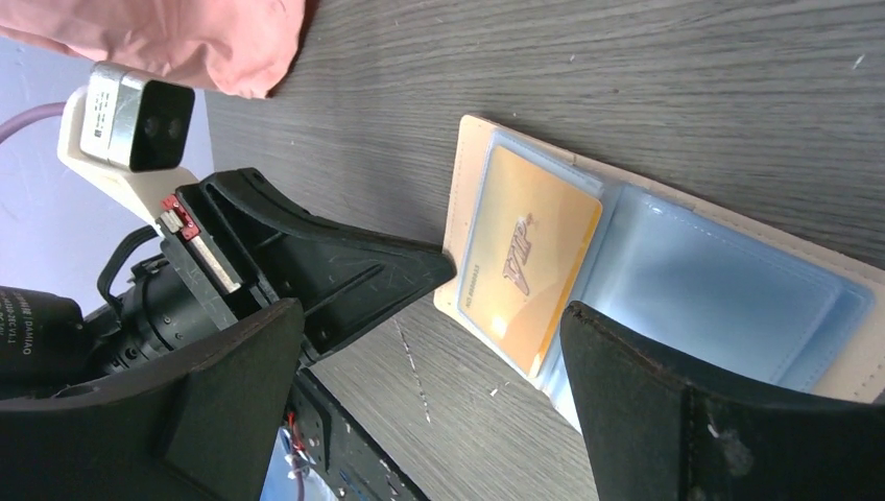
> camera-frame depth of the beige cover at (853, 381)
4.4 in
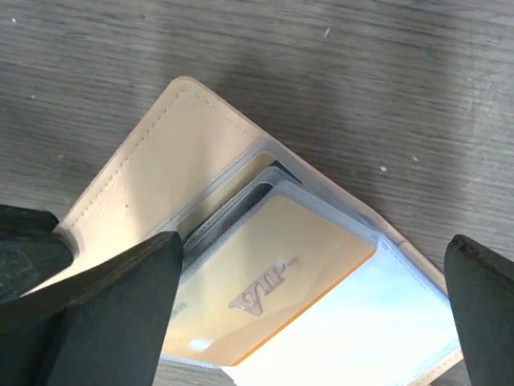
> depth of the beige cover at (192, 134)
5.2 in
